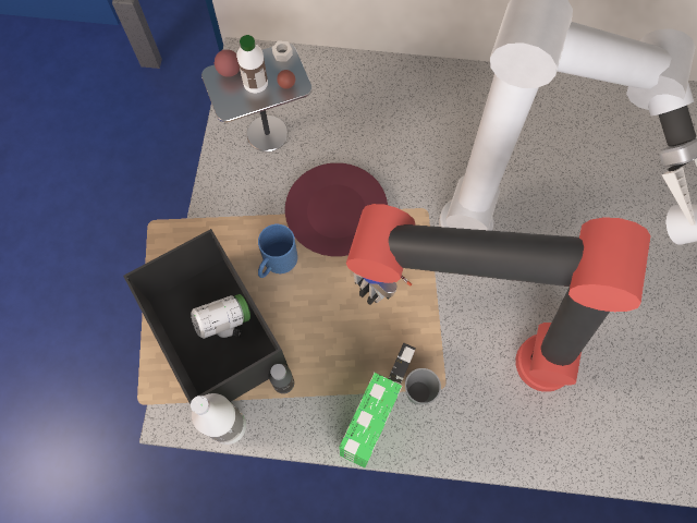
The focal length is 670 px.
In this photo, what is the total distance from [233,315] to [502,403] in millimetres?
605

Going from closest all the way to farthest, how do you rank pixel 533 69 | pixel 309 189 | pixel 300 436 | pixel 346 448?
pixel 533 69 < pixel 346 448 < pixel 300 436 < pixel 309 189

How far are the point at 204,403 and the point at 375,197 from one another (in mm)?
677

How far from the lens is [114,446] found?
7.016 ft

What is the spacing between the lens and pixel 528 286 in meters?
1.53

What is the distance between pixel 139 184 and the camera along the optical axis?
8.092ft

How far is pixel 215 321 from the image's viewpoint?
138.4 centimetres

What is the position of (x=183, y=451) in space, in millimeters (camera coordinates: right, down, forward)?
(-528, 608, 2134)

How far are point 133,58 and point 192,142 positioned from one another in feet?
1.53

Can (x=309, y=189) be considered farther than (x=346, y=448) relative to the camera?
Yes

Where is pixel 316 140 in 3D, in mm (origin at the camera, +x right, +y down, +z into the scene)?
(-80, -302, 1659)

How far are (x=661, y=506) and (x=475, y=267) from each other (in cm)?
153.4

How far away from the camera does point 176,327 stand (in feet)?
4.87

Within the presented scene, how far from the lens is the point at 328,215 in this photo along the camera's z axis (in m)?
1.58

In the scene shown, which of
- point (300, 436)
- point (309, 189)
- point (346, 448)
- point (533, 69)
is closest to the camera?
point (533, 69)

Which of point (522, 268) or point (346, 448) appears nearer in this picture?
point (522, 268)

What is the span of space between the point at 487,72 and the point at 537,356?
785 mm

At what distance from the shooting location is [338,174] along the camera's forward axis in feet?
5.29

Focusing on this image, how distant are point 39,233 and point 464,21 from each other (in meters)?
1.67

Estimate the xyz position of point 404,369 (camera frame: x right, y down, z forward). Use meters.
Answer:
(0.115, 0.222, 1.368)

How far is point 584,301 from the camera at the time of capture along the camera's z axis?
94.4 cm

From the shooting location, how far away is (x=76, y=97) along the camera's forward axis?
2.60m
